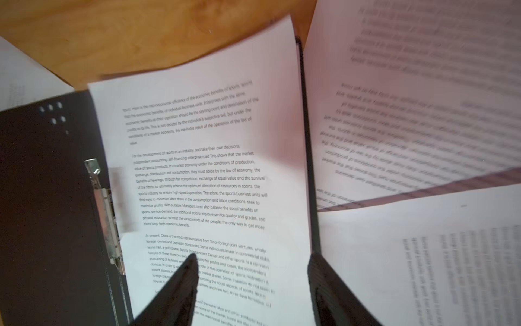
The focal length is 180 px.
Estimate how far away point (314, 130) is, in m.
0.153
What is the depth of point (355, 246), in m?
0.157
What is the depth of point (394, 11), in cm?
13.2
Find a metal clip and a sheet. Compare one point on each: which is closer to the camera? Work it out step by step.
Metal clip: at (102, 194), depth ~ 20.7 cm
Sheet: at (201, 125), depth ~ 17.5 cm
Depths: 17.5 < 20.7
Closer to the camera: sheet
